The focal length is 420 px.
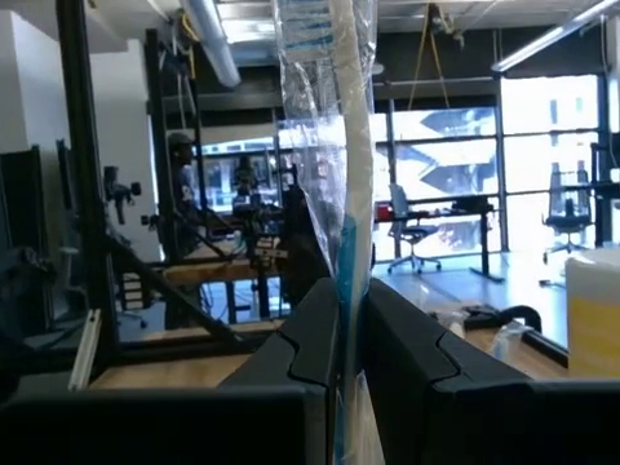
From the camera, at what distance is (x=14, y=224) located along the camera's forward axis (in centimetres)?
330.1

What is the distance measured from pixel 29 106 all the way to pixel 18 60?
36.0cm

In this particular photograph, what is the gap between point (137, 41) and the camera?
3.701 metres

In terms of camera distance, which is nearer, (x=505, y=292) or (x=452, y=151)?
(x=505, y=292)

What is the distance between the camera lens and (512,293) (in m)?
3.605

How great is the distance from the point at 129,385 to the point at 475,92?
4.789 metres

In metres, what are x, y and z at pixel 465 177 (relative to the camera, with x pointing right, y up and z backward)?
(1.732, 0.612, -4.643)

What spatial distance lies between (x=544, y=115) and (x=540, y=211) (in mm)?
1059

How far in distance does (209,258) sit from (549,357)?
4.844ft

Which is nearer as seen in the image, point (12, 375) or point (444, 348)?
point (444, 348)

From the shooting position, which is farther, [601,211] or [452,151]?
[452,151]

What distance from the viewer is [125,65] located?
3695mm

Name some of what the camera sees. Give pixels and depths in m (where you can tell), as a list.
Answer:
- wrapped toothbrush (337, 154)
- handle (344, 264): 0.097 m

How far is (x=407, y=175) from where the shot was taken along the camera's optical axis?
4650 mm

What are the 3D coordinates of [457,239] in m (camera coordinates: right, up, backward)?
(1.604, -0.076, -4.535)

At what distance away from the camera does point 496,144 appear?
15.125ft

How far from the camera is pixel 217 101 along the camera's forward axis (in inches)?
158.92

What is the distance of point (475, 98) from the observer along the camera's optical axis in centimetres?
458.6
